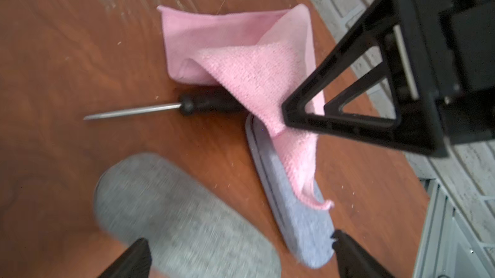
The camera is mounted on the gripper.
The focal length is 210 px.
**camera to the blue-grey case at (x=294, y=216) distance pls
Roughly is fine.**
~21 centimeters

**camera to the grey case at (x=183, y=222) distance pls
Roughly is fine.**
~16 centimeters

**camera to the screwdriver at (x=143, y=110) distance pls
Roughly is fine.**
~19 centimeters

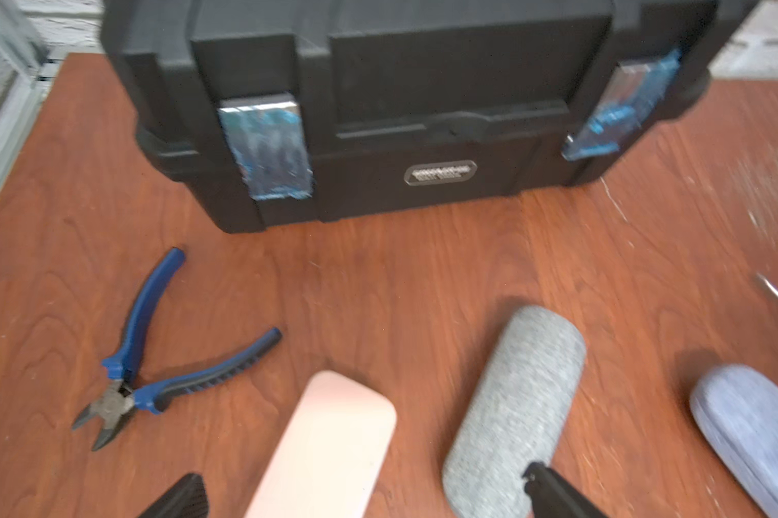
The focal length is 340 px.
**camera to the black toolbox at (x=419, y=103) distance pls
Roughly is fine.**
~22 centimeters

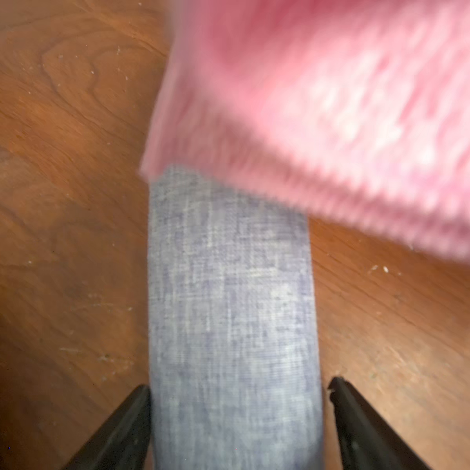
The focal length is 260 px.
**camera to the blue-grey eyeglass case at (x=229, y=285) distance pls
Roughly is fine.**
~8 centimeters

